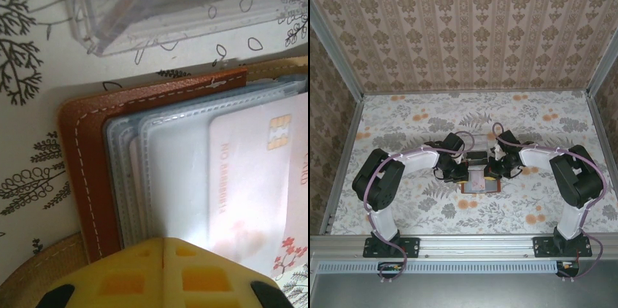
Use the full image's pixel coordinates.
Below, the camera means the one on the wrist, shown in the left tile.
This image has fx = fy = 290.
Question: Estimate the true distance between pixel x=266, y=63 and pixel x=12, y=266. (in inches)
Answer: Roughly 3.9 inches in a straight line.

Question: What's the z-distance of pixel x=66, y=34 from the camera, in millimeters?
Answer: Estimated at 62 millimeters.

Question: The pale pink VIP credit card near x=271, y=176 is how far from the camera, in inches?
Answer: 3.9 inches or so.

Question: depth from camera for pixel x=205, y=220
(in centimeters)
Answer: That's 9.3 centimeters.

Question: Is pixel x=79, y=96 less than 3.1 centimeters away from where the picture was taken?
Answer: No.

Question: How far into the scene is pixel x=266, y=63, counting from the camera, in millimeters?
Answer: Roughly 90 millimeters.

